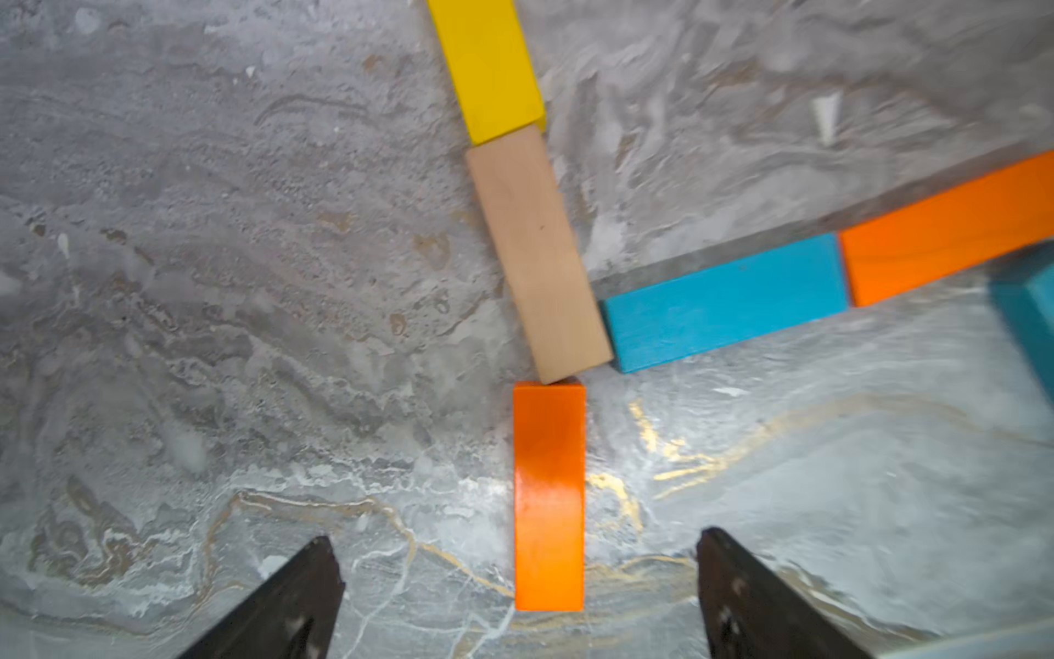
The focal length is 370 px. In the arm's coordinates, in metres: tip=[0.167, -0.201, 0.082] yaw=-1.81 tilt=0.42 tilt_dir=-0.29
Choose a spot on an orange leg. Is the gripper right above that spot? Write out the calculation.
Orange leg: at (549, 496)
Where the gripper would land: (515, 466)
Gap right in the picture ≈ 0.013 m
Gap up in the picture ≈ -0.011 m
Picture right, in the arm's axes = (cos(yaw), sin(yaw)) = (cos(-1.81), sin(-1.81)) = (-0.237, -0.972)
Picture up, in the arm's axes = (-sin(yaw), cos(yaw)) = (0.972, -0.237)
Move = gap right × picture right + gap up × picture up = 0.013 × (-0.237, -0.972) + (-0.011) × (0.972, -0.237) = (-0.014, -0.010) m
Goal = tip + move = (0.167, -0.201) + (-0.014, -0.010) = (0.153, -0.211) m
Length of the move = √((-0.014)² + (-0.010)²) = 0.017 m
Lined up (within 0.02 m)? 0.017 < 0.02, so yes
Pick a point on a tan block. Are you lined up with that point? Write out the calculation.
Tan block: at (536, 251)
Where the gripper would land: (515, 466)
Gap right in the picture ≈ 0.008 m
Gap up in the picture ≈ 0.078 m
Picture right, in the arm's axes = (cos(yaw), sin(yaw)) = (cos(-1.81), sin(-1.81)) = (-0.237, -0.972)
Picture up, in the arm's axes = (-sin(yaw), cos(yaw)) = (0.972, -0.237)
Move = gap right × picture right + gap up × picture up = 0.008 × (-0.237, -0.972) + 0.078 × (0.972, -0.237) = (0.074, -0.026) m
Goal = tip + move = (0.167, -0.201) + (0.074, -0.026) = (0.241, -0.227) m
Length of the move = √(0.074² + (-0.026)²) = 0.078 m
Lined up (within 0.02 m)? 0.078 ≥ 0.02, so no
